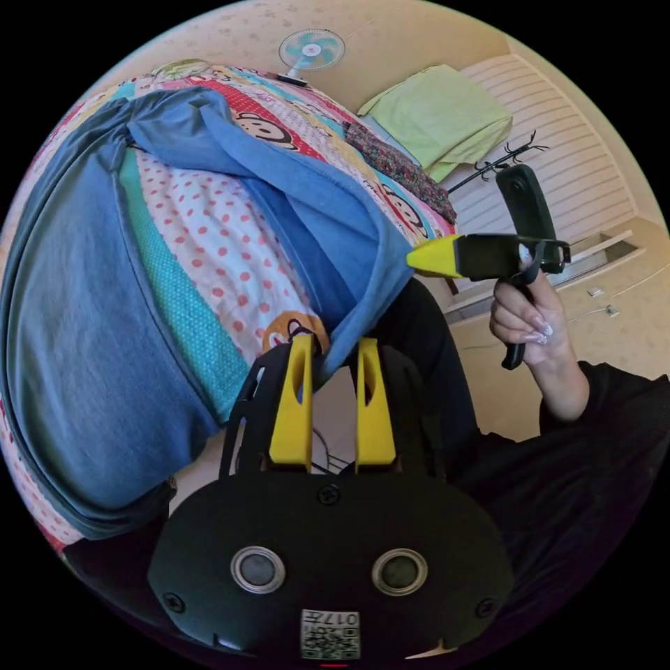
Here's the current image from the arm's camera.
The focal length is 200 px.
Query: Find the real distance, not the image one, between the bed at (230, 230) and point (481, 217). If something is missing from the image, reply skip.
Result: 217.7 centimeters
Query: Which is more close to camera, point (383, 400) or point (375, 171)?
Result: point (383, 400)
